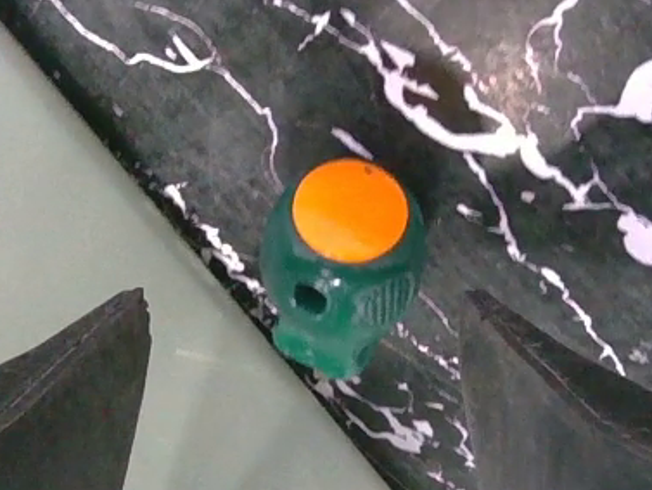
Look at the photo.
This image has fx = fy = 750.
Ignore everything else; how wide is the orange cap? A rough figure will do.
Answer:
around 2 centimeters
